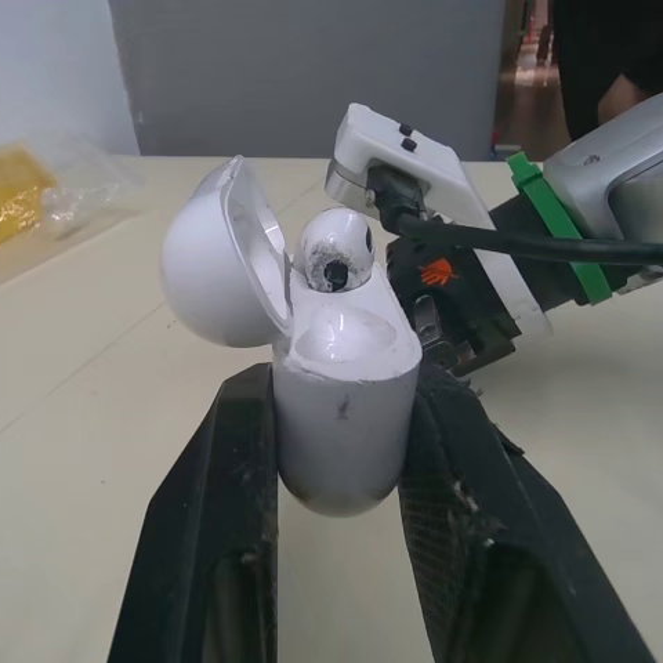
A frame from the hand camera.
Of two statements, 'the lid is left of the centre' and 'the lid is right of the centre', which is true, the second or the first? The first.
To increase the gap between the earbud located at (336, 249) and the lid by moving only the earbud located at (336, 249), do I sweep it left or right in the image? Right.
